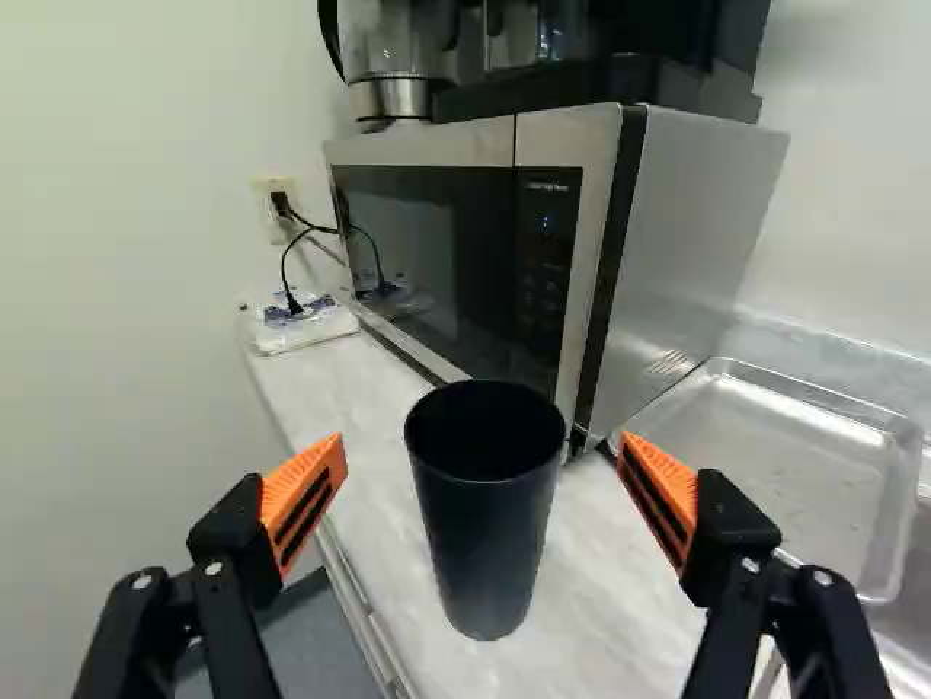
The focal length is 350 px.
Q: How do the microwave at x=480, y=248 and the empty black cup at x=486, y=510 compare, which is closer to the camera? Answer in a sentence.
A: When the microwave at x=480, y=248 and the empty black cup at x=486, y=510 are compared by distance to the camera, the closer is the empty black cup.
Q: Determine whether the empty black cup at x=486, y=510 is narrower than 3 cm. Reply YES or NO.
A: NO
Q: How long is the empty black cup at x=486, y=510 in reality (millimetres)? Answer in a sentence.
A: In the real world, the longest dimension of the empty black cup at x=486, y=510 is about 178 mm.
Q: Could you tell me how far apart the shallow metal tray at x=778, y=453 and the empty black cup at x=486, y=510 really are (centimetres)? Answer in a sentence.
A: Between the shallow metal tray at x=778, y=453 and the empty black cup at x=486, y=510, the distance is 41.6 cm.
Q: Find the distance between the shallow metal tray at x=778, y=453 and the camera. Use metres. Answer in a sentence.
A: The z-distance from the camera to the shallow metal tray at x=778, y=453 is 0.394 m.
